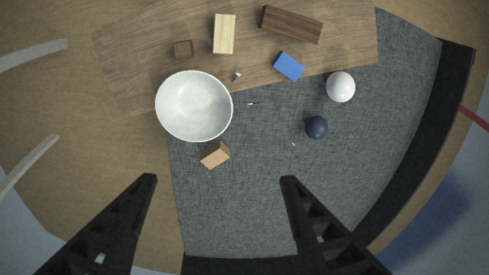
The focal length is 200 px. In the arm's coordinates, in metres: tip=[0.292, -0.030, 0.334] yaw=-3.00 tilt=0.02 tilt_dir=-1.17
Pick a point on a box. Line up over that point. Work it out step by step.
Box: at (215, 155)
Spot straight below the gripper: (224, 58)
Gap right in the image ≈ -0.020 m
Gap up in the image ≈ -0.213 m
Image right, in the arm's axes = (cos(yaw), sin(yaw)) = (cos(-3.00), sin(-3.00)) = (-0.990, -0.141)
Image up, in the arm's axes = (-sin(yaw), cos(yaw)) = (0.141, -0.990)
Move = gap right × image right + gap up × image up = -0.020 × (-0.990, -0.141) + (-0.213) × (0.141, -0.990) = (-0.010, 0.214) m
New position = tip + move = (0.292, -0.030) + (-0.010, 0.214) = (0.282, 0.184) m
Distance to move = √((-0.010)² + 0.214²) = 0.214 m
Lined up before moving (within 0.02 m)? 0.214 ≥ 0.02, so no
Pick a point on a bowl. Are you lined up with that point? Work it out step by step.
Bowl: at (193, 105)
Spot straight below the gripper: (224, 58)
Gap right in the image ≈ -0.067 m
Gap up in the image ≈ -0.103 m
Image right, in the arm's axes = (cos(yaw), sin(yaw)) = (cos(-3.00), sin(-3.00)) = (-0.990, -0.141)
Image up, in the arm's axes = (-sin(yaw), cos(yaw)) = (0.141, -0.990)
Move = gap right × image right + gap up × image up = -0.067 × (-0.990, -0.141) + (-0.103) × (0.141, -0.990) = (0.052, 0.111) m
New position = tip + move = (0.292, -0.030) + (0.052, 0.111) = (0.344, 0.081) m
Distance to move = √(0.052² + 0.111²) = 0.123 m
Lined up (within 0.02 m)? 0.123 ≥ 0.02, so no
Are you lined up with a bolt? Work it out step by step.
Bolt: at (235, 77)
Spot straight below the gripper: (224, 58)
Gap right in the image ≈ 0.022 m
Gap up in the image ≈ -0.035 m
Image right, in the arm's axes = (cos(yaw), sin(yaw)) = (cos(-3.00), sin(-3.00)) = (-0.990, -0.141)
Image up, in the arm's axes = (-sin(yaw), cos(yaw)) = (0.141, -0.990)
Move = gap right × image right + gap up × image up = 0.022 × (-0.990, -0.141) + (-0.035) × (0.141, -0.990) = (-0.027, 0.032) m
New position = tip + move = (0.292, -0.030) + (-0.027, 0.032) = (0.265, 0.002) m
Distance to move = √((-0.027)² + 0.032²) = 0.042 m
Lined up (within 0.02 m)? 0.042 ≥ 0.02, so no
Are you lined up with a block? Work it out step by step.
Block: at (223, 33)
Spot straight below the gripper: (224, 58)
Gap right in the image ≈ -0.001 m
Gap up in the image ≈ 0.054 m
Image right, in the arm's axes = (cos(yaw), sin(yaw)) = (cos(-3.00), sin(-3.00)) = (-0.990, -0.141)
Image up, in the arm's axes = (-sin(yaw), cos(yaw)) = (0.141, -0.990)
Move = gap right × image right + gap up × image up = -0.001 × (-0.990, -0.141) + 0.054 × (0.141, -0.990) = (0.009, -0.053) m
New position = tip + move = (0.292, -0.030) + (0.009, -0.053) = (0.301, -0.083) m
Distance to move = √(0.009² + (-0.053)²) = 0.054 m
Lined up (within 0.02 m)? 0.054 ≥ 0.02, so no
